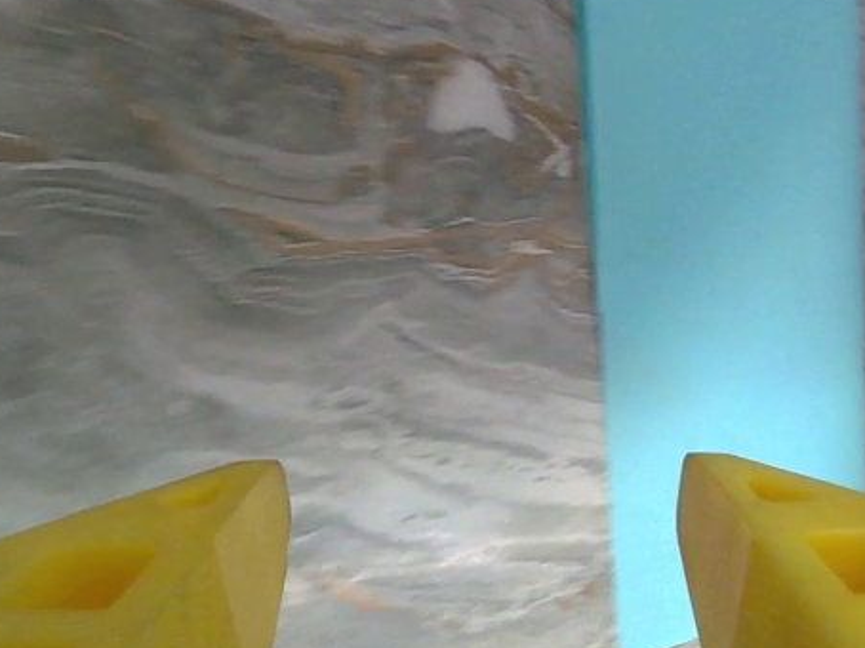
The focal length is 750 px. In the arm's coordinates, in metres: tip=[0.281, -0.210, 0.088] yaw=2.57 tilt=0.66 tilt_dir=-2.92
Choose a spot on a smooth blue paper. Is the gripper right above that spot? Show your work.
Smooth blue paper: at (715, 10)
Going straight down, the gripper lands at: (313, 387)
Error right in the picture ≈ 0.113 m
Error up in the picture ≈ 0.093 m
Picture right, in the arm's axes = (cos(yaw), sin(yaw)) = (cos(2.57), sin(2.57)) = (-0.841, 0.541)
Picture up, in the arm's axes = (-sin(yaw), cos(yaw)) = (-0.541, -0.841)
Move = error right · picture right + error up · picture up = 0.113 · (-0.841, 0.541) + 0.093 · (-0.541, -0.841) = (-0.145, -0.017) m
Target = tip + move = (0.281, -0.210) + (-0.145, -0.017) = (0.136, -0.227) m
Distance to move = √((-0.145)² + (-0.017)²) = 0.146 m
Lined up (within 0.02 m)? 0.146 ≥ 0.02, so no
